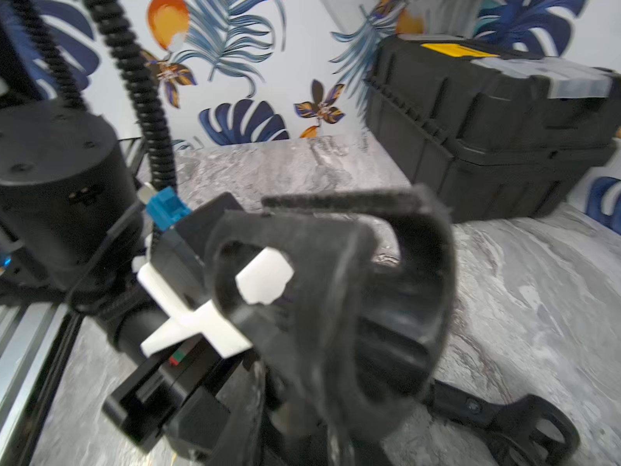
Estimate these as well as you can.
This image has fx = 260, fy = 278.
> Compare the depth of point (572, 399) and point (196, 51); which is closer to the camera? Answer in a sentence.
Pretty sure it's point (572, 399).
> In this image, is point (285, 408) over 0.13 m away from the camera? Write 1 for yes and 0 for no.
0
> Would you say point (574, 228) or point (23, 208) is farther from the camera? Answer in a sentence.
My answer is point (574, 228).
> When you look at this photo, can you tell me which of the two, point (532, 424) or point (363, 65), is positioned farther away from the camera that took it? Answer in a sentence.
Point (363, 65) is further.
> need distance point (363, 65) to point (285, 408)
Answer in a sentence.
I'd say 0.705 m.
